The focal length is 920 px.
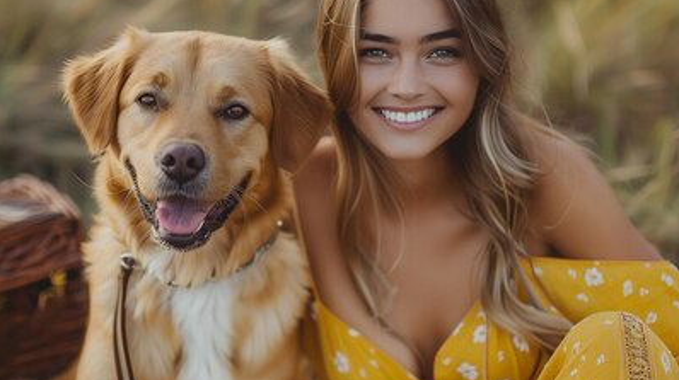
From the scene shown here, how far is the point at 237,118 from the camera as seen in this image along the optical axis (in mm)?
2114

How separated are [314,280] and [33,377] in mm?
1057

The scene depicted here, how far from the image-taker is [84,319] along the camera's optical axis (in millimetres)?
2940

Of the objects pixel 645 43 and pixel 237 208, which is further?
pixel 645 43

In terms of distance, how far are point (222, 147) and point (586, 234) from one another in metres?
0.92

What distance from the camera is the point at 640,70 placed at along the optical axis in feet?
15.7

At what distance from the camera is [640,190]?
4.27 m

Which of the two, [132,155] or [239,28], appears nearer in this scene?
[132,155]

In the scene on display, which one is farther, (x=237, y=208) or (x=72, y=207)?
(x=72, y=207)

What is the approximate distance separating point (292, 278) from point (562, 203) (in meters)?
0.69

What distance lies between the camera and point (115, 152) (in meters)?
2.14

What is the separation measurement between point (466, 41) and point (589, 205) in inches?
19.9

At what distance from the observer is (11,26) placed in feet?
15.5

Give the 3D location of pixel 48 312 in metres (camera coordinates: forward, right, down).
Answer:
(2.83, -0.90, 0.38)

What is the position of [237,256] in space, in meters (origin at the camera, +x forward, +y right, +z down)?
(2.18, -0.24, 0.16)

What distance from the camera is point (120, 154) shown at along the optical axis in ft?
6.97

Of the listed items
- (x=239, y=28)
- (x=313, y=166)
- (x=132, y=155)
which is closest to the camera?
(x=132, y=155)

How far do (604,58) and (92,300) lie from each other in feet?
11.1

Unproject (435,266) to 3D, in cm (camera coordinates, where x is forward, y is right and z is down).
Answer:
(235, 25, 20)

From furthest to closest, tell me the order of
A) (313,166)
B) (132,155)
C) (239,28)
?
1. (239,28)
2. (313,166)
3. (132,155)

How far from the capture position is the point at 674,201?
4.11m

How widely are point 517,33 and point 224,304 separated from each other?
1017 mm

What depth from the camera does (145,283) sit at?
2.17 meters
